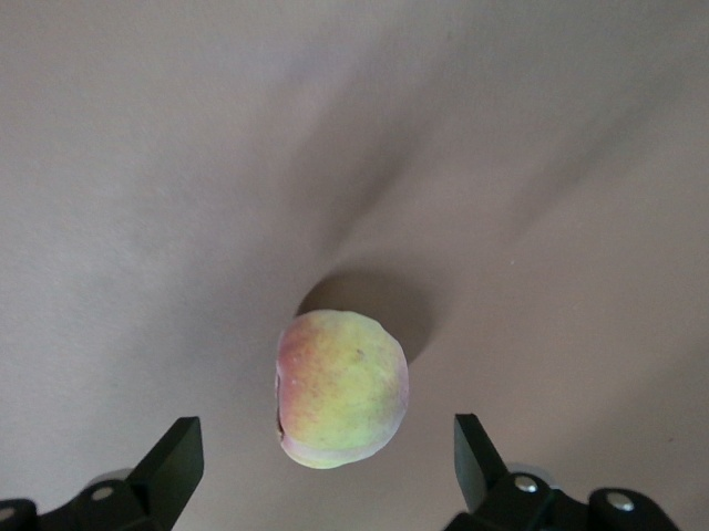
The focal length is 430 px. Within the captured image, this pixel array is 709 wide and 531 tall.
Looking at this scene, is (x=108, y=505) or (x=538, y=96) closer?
(x=108, y=505)

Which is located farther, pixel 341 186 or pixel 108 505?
pixel 341 186

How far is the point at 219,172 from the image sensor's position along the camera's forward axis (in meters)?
0.210

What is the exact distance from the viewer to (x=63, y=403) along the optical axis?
26.4 cm

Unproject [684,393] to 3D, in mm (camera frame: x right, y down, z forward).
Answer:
(224, 86, 291)

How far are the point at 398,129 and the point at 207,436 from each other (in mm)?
229

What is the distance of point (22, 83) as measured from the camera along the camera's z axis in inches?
7.42

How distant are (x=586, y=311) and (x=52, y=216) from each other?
30.2cm

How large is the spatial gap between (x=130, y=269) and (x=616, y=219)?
266 millimetres

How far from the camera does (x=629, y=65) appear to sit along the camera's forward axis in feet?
0.652

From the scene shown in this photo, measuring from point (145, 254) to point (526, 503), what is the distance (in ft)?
0.683

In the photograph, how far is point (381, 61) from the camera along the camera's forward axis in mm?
192

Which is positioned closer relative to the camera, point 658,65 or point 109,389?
point 658,65

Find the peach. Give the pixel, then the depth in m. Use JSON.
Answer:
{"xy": [340, 388], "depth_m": 0.201}

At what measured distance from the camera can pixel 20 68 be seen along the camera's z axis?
186 millimetres

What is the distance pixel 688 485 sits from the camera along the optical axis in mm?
332

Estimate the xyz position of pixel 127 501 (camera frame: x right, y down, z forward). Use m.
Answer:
(-0.054, 0.055, 0.100)

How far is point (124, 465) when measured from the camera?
0.954ft
